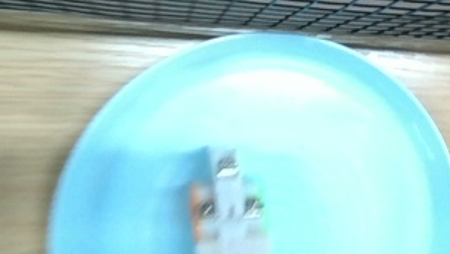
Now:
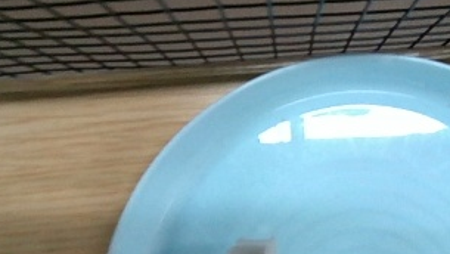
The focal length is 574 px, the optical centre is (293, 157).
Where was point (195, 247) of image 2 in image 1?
[134, 174]
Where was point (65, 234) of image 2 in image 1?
[15, 153]
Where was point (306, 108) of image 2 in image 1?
[239, 69]
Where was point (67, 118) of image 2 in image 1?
[25, 51]
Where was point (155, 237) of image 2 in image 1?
[102, 163]
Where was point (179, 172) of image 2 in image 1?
[128, 110]
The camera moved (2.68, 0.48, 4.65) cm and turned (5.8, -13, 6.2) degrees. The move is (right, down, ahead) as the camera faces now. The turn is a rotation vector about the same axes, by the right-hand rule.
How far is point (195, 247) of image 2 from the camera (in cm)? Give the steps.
Same point in image 1: (134, 174)
Lens distortion: small
Without the rotation = (134, 174) rotated by (-5.8, 13, -6.2) degrees = (273, 241)
Disparity in x = 273 − 195 = 78 px
Pixels from centre = 273 − 293 = -20 px
Depth = (focal length × move right − pixels from centre × move ahead) / disparity = (574 × 2.68 − (-20) × 4.65) / 78 = (1538.32 − (-93)) / 78 = 1631.32 / 78 = 20.9 cm
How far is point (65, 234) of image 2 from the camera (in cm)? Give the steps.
Same point in image 1: (15, 153)
Lens distortion: small
Without the rotation = (15, 153) rotated by (-5.8, 13, -6.2) degrees = (165, 231)
Disparity in x = 165 − 65 = 100 px
Pixels from centre = 165 − 293 = -128 px
Depth = (focal length × move right − pixels from centre × move ahead) / disparity = (574 × 2.68 − (-128) × 4.65) / 100 = (1538.32 − (-595.2)) / 100 = 2133.52 / 100 = 21.3 cm
